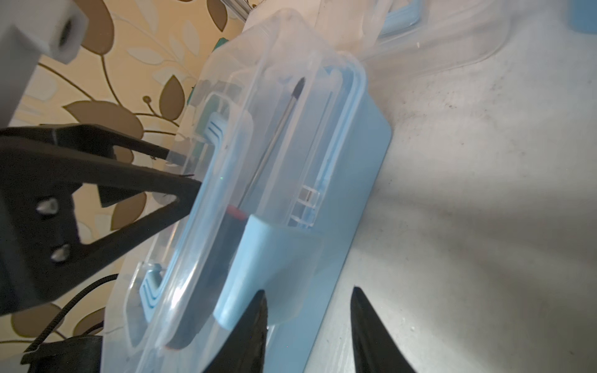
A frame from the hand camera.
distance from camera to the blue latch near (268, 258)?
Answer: 91mm
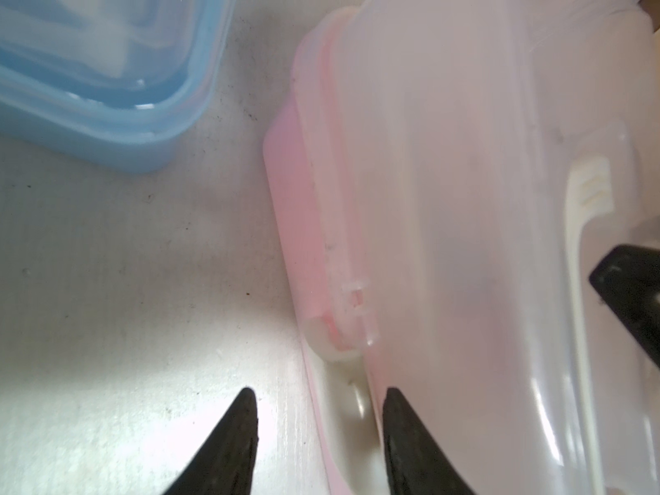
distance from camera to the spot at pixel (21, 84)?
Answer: 59mm
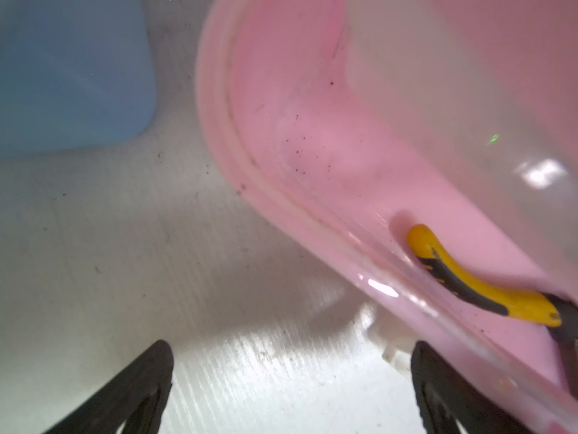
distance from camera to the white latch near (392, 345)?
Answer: 124mm
